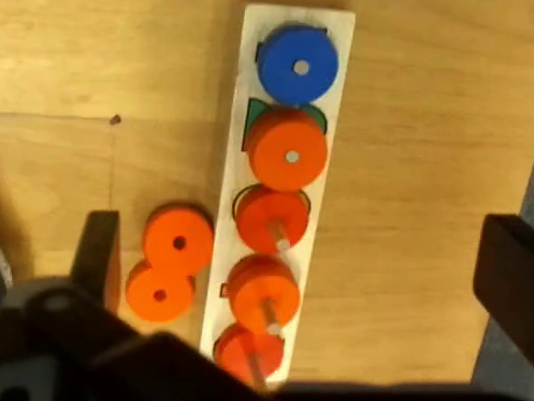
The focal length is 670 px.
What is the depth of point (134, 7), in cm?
31.7
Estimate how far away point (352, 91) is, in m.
0.342
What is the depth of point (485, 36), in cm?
33.8
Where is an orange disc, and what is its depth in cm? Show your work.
Location: (284, 142)
Edges: (287, 108), (287, 190)
Span in pixels = 190 - 108 = 82 px
True span ≈ 3.9 cm
Depth = focal length · true span / span in pixels = 670 · 3.9 / 82 = 31.9 cm
